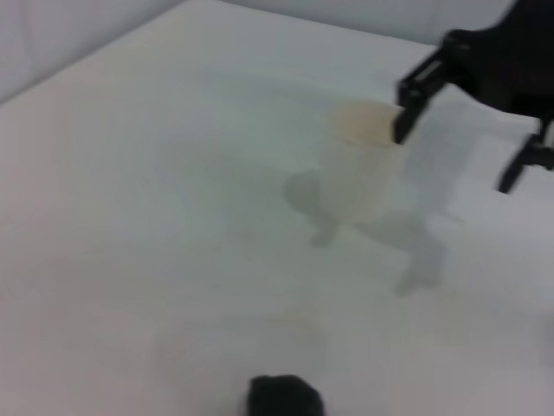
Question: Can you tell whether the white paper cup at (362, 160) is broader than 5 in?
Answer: No

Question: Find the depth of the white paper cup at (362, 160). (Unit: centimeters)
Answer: Relative to the camera, the white paper cup at (362, 160) sits at a depth of 37.5 cm.

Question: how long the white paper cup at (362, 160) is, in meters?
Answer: End to end, the white paper cup at (362, 160) spans about 0.095 m.

